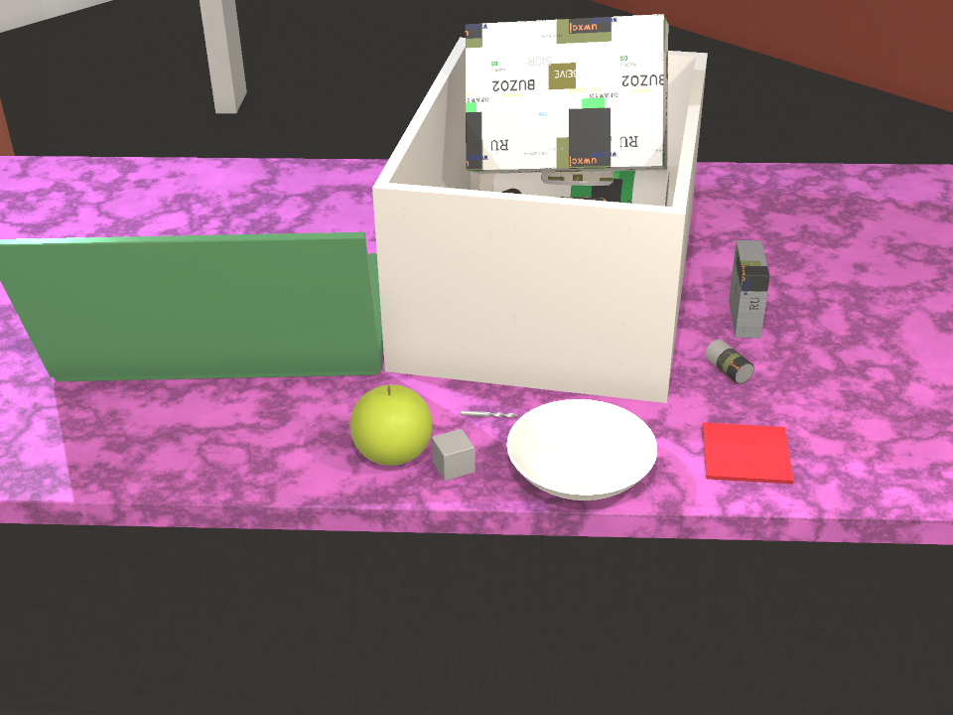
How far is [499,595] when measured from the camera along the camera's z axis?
84.63 inches

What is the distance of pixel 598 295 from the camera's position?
1213mm

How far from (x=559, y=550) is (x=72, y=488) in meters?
1.210

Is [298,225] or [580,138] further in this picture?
[298,225]

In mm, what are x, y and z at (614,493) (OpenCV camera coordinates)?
(125, 122, 1116)

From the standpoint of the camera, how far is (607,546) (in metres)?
2.244

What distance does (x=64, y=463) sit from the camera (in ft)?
3.954

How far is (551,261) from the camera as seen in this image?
1.202 meters

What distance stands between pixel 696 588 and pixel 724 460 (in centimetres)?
102.4

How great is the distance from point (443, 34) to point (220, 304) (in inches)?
129.87

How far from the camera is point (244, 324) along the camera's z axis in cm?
123.8

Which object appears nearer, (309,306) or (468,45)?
(309,306)

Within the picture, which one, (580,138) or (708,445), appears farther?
(580,138)

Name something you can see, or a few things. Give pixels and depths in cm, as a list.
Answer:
- cube (453,454): 116.2 cm
- battery (730,361): 129.1 cm

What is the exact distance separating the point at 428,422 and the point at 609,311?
0.696ft

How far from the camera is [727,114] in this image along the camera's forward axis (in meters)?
3.752

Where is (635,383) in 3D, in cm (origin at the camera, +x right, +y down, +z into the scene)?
(16.3, 2.7, 126.5)

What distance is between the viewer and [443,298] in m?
1.253
